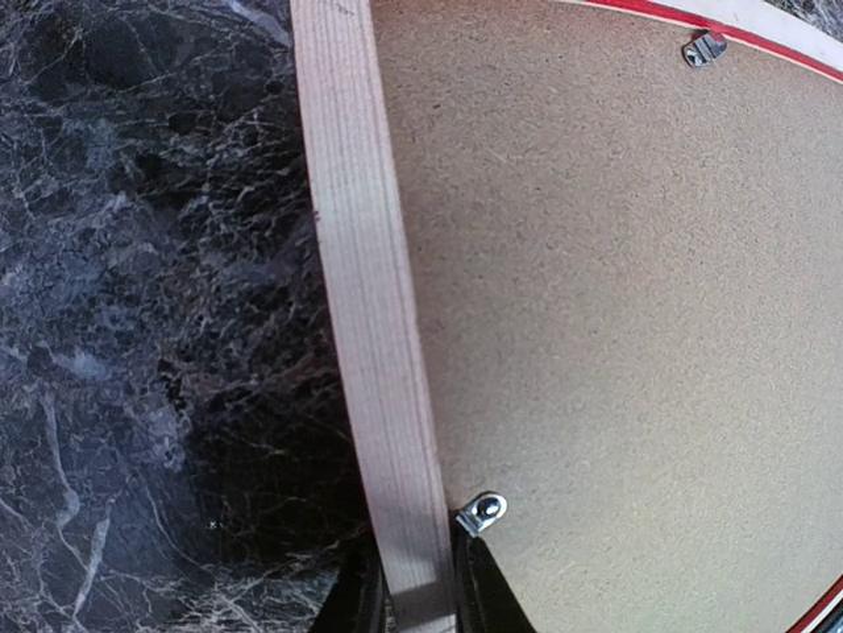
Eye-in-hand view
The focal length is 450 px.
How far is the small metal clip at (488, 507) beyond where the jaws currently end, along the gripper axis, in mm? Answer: 14 mm ahead.
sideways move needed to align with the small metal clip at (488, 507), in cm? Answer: 1.7 cm to the right, roughly.
